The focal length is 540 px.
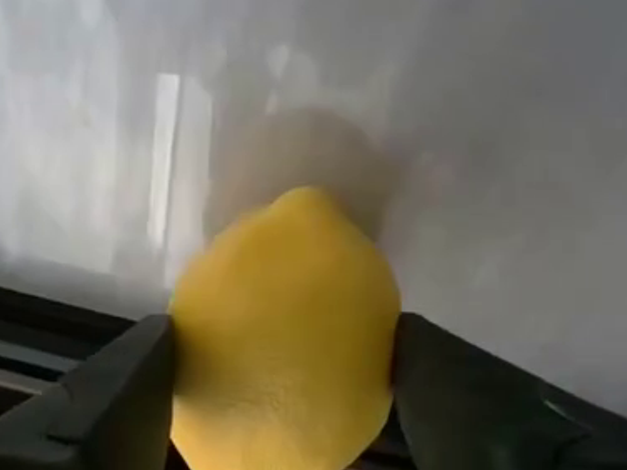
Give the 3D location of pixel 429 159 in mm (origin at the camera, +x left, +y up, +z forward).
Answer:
(-25, 16, 123)

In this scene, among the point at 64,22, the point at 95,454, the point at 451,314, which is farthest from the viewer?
the point at 451,314

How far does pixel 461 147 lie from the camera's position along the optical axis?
121mm

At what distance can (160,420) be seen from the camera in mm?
88

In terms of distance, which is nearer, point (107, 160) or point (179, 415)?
point (179, 415)

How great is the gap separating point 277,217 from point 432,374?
0.041m

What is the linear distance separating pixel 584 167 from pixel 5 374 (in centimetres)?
16.2

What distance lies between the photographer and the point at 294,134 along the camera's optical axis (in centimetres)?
12.0

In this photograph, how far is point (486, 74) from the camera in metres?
0.112

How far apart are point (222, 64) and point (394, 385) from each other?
7.3 cm

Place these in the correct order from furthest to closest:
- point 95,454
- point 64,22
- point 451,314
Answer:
point 451,314
point 64,22
point 95,454

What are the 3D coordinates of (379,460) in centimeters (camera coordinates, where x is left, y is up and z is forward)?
(-2.0, -7.1, 17.2)

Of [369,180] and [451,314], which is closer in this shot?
[369,180]

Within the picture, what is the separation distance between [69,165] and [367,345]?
8.2 cm

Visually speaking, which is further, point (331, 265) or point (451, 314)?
point (451, 314)

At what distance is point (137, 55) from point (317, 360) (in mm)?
72

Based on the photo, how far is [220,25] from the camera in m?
0.106

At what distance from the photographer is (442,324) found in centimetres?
15.3

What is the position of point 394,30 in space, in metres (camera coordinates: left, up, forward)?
(-0.015, 0.039, 0.107)

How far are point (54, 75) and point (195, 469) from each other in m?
0.089

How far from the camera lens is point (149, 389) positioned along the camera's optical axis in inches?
3.17

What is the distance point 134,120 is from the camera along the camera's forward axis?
0.388 ft

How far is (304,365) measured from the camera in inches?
3.78
